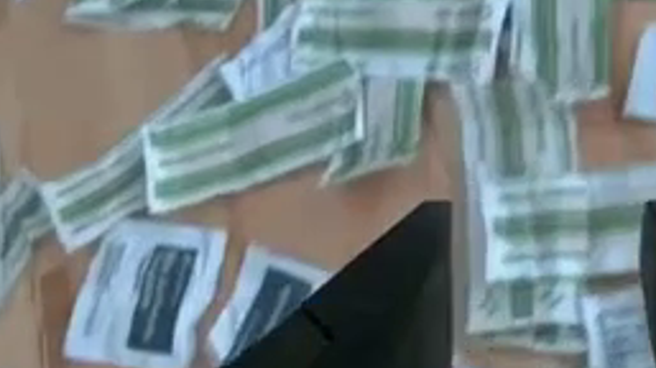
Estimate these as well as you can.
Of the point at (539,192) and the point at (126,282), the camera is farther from the point at (126,282).
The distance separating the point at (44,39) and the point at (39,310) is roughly five inches.
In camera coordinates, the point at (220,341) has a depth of twelve inches.
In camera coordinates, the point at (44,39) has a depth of fifteen inches.
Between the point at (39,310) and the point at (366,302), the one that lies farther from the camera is the point at (39,310).
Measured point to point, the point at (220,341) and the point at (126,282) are two inches apart.
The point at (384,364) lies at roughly three inches from the camera.
